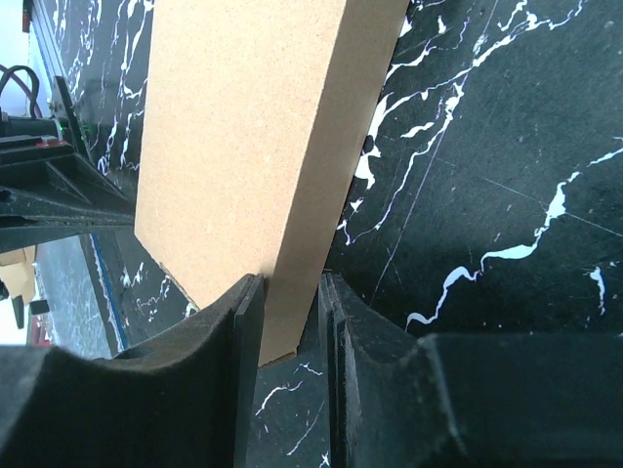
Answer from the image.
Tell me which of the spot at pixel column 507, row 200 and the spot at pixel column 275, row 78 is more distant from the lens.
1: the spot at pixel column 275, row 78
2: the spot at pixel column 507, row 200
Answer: 1
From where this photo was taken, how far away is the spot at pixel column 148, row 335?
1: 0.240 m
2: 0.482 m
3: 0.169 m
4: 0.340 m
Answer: 4
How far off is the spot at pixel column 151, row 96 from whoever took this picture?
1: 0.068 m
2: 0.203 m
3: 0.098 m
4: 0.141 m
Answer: 2
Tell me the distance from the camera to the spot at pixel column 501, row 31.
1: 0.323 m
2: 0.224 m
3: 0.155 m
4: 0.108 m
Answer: 4
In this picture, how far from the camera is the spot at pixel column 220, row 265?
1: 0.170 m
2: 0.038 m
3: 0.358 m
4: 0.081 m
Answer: 1
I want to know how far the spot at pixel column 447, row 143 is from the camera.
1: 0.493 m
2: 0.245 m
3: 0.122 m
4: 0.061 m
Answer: 3
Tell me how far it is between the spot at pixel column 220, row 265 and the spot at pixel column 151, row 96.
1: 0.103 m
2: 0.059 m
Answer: 1
